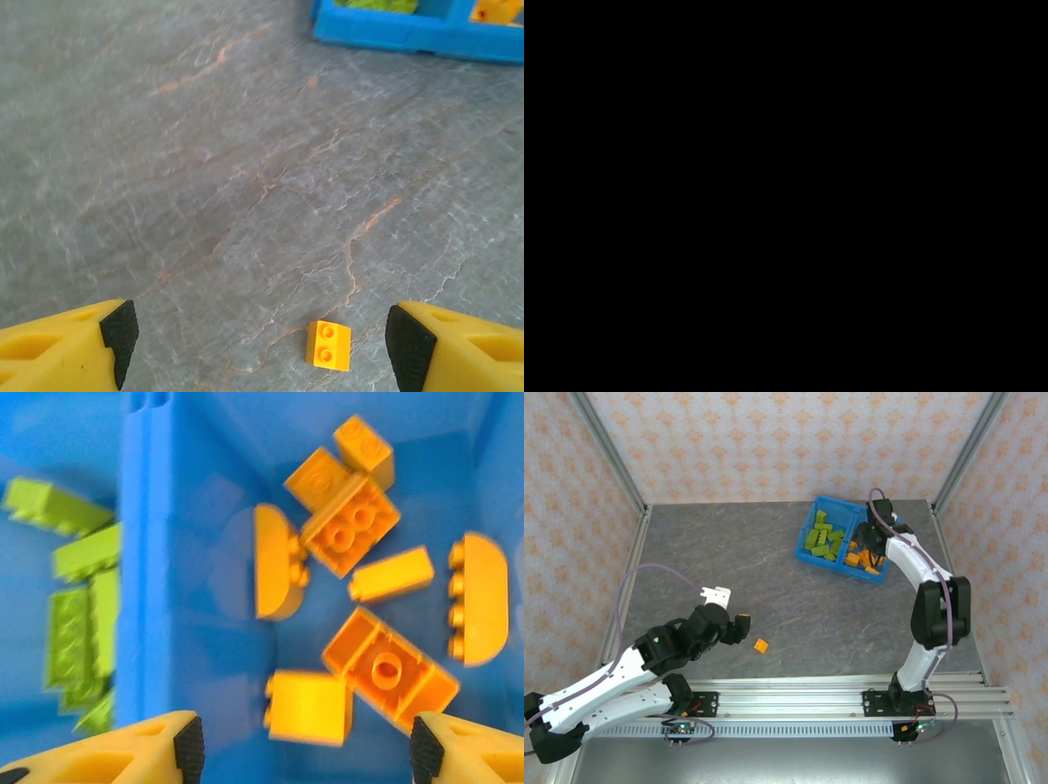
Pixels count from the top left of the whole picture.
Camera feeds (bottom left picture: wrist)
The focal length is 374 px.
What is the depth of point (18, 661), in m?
0.22
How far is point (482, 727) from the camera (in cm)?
8.0
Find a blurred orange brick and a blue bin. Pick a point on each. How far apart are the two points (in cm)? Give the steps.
Blurred orange brick: pixel (307, 708), depth ≈ 18.8 cm
Blue bin: pixel (139, 553), depth ≈ 13.6 cm
Offset across the image ≈ 9.6 cm
Depth offset = 18.8 − 13.6 = 5.2 cm
Total distance = √(offset across the image² + depth offset²) = √(9.6² + 5.2²) = 10.9 cm
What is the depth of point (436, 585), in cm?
21.2
